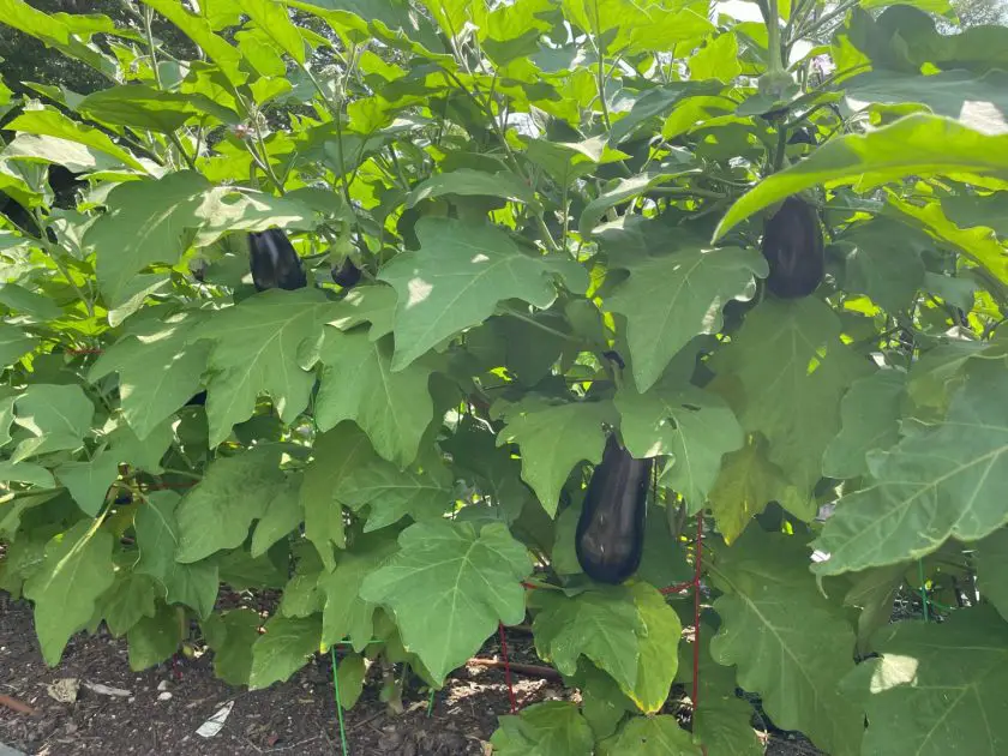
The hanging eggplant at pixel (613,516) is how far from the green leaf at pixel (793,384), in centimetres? That's roughly 27.4 centimetres.
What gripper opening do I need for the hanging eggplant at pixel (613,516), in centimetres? 7.9 centimetres, roughly.
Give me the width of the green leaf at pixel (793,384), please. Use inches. The green leaf at pixel (793,384): about 6.9 inches.
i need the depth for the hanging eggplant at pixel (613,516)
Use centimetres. 136.3 centimetres, roughly.
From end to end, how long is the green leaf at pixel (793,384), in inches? That's around 10.1 inches.
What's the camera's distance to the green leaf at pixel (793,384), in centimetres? Maybe 128.0 centimetres.
